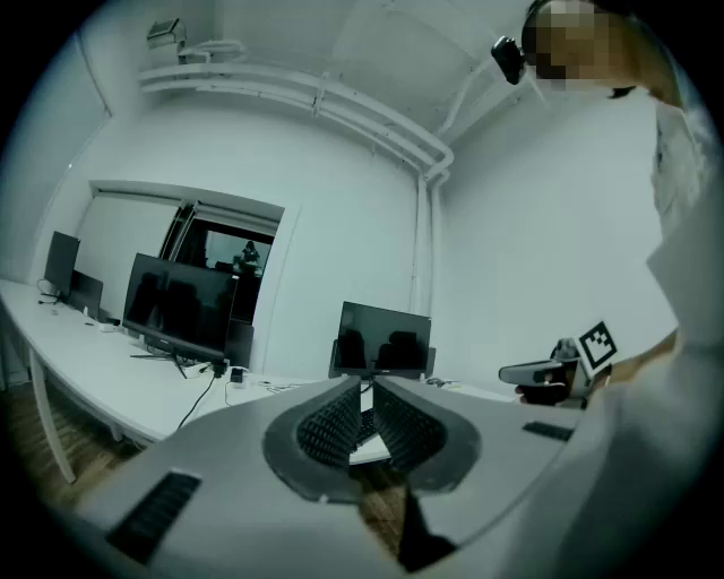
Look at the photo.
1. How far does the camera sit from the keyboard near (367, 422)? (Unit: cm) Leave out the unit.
50.0
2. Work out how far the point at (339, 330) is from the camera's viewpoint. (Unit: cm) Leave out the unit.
86.9
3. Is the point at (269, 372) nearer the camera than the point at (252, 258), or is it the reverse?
point at (269, 372)
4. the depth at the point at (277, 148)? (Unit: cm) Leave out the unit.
106.8
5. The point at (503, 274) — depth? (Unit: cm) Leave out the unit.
103.5
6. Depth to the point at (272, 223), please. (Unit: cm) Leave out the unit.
116.1
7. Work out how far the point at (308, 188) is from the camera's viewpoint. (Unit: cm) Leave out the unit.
113.2
